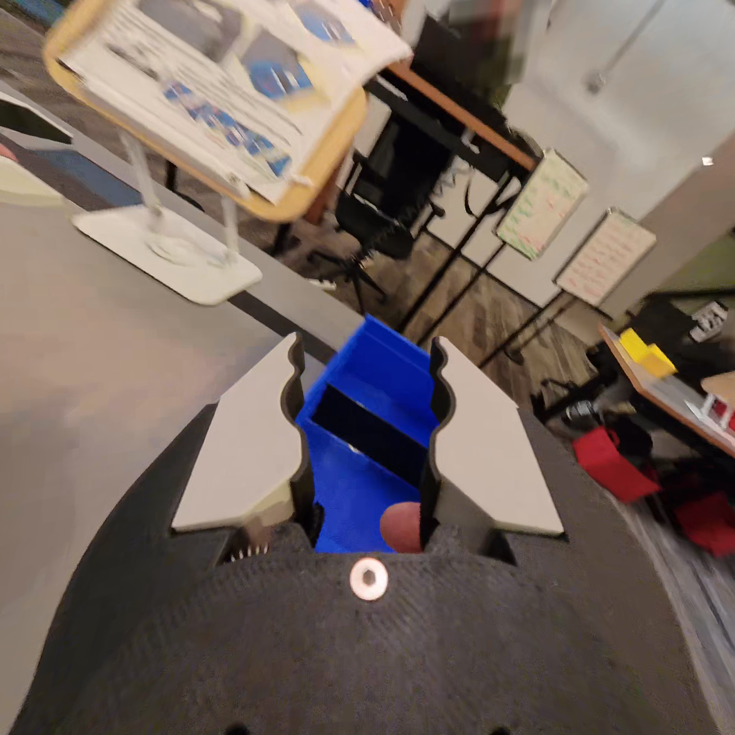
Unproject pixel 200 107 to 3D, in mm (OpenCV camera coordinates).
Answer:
(-206, -319, 379)

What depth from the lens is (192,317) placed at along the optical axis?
0.433m

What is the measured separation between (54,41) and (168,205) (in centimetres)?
23.1

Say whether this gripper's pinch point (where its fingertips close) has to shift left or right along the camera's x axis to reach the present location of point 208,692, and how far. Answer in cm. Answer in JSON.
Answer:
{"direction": "left", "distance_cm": 2.0}

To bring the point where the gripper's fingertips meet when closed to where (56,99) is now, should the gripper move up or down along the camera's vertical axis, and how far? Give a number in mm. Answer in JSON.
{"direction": "up", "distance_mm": 1825}

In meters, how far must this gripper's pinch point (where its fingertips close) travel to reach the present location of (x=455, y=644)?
0.123

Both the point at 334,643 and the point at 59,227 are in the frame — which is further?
the point at 59,227

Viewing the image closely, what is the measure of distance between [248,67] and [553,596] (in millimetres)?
567

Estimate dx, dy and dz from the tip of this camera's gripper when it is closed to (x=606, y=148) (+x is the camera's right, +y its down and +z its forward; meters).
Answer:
(2.588, -2.358, 3.192)

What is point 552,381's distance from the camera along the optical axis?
2.773m

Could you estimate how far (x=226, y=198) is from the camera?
1.355ft

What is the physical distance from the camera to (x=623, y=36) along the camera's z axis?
114.19 inches

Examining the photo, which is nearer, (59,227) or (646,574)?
(646,574)

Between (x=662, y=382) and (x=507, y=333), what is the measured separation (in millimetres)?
1498

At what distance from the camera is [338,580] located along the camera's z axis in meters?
0.049

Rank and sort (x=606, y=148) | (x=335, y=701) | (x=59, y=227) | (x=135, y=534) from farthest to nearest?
(x=606, y=148), (x=59, y=227), (x=135, y=534), (x=335, y=701)

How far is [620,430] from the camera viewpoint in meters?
2.194

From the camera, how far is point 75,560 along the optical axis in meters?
0.232

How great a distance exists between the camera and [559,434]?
2395 millimetres

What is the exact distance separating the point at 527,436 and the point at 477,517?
2.9 cm

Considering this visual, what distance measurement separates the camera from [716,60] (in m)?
2.836

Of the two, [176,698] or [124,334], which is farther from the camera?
[124,334]

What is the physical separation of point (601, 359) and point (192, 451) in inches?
122.48

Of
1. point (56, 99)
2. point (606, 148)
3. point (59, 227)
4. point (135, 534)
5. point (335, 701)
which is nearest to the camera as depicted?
point (335, 701)

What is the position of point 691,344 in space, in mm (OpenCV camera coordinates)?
(2333, -167, 2223)

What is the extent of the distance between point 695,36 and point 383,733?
5.062 meters

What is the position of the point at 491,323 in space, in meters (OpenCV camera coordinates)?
(1.320, -0.471, 3.288)
